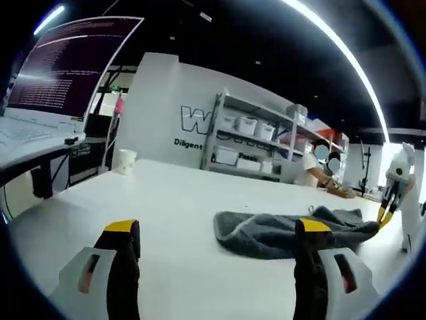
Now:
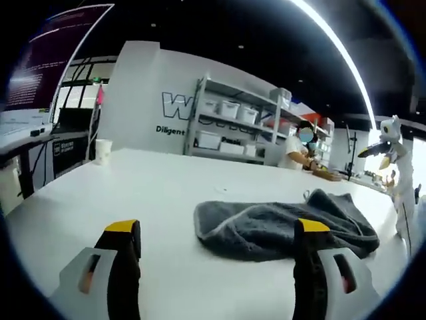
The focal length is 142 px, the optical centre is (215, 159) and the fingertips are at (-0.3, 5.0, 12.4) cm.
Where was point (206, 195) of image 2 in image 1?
[222, 207]
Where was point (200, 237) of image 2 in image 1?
[219, 239]
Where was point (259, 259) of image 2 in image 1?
[268, 257]
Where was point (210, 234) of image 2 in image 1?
[228, 236]
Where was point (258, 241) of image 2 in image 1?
[267, 241]
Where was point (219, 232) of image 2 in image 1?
[236, 234]
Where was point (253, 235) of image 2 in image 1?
[262, 237]
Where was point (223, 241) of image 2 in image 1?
[239, 242]
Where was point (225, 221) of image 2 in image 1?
[239, 226]
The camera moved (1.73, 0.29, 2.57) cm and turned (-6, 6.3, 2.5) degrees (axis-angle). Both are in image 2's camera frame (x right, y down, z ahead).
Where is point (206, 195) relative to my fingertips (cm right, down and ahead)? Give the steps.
In image 1: (222, 207)
Lens distortion: small
Without the rotation = (222, 207) rotated by (6, -6.3, -2.5) degrees = (208, 191)
Disparity in y = 191 - 195 = -4 px, too small to triangulate
Estimated depth ≈ 35.0 cm
Right of the camera ≈ -2.3 cm
Down from the camera ≈ 9.0 cm
From the fingertips = (right, down, depth) - fingertips = (-2.3, 9.0, 35.0) - (-0.3, 5.0, 12.4) = (-2.0, 4.0, 22.6) cm
Between the fingers? no
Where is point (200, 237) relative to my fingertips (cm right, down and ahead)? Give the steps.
In image 1: (219, 239)
Lens distortion: too large to triangulate
Estimated depth ≈ 17.5 cm
Right of the camera ≈ -2.2 cm
Down from the camera ≈ 10.8 cm
From the fingertips = (right, down, depth) - fingertips = (-2.2, 10.8, 17.5) - (-0.3, 5.0, 12.4) = (-1.9, 5.8, 5.1) cm
Between the fingers? no
